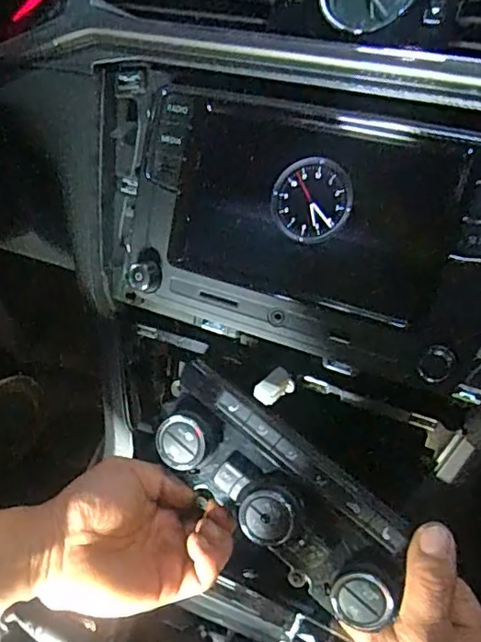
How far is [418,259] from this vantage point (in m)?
0.31

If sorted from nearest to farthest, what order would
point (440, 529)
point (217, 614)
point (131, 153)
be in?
point (440, 529) → point (131, 153) → point (217, 614)

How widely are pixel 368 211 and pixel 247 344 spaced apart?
0.16 m

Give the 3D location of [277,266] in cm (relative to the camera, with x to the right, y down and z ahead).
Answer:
(2.0, -3.0, 33.4)

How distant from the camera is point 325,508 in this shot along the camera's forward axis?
0.34 meters

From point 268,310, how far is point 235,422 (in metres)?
0.08

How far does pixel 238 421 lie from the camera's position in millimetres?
361

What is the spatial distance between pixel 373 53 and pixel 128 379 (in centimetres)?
27.1

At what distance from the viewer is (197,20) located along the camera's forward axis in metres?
0.34

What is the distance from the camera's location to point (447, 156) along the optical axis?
0.984ft

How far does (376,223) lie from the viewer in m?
0.32

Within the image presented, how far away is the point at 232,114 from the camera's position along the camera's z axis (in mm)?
335

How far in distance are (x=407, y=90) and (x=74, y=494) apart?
0.29 meters

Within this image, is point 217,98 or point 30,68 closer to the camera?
point 217,98

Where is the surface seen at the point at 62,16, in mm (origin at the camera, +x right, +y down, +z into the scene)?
(-112, -190, 369)

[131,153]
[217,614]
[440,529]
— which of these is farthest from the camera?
[217,614]

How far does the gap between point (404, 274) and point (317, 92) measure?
4.22 inches

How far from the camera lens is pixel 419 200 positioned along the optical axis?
306 mm

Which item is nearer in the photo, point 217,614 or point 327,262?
point 327,262

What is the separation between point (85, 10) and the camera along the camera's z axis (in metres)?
0.36

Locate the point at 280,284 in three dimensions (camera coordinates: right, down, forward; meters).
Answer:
(0.023, -0.020, 0.333)

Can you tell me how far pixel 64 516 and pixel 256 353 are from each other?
0.19 m
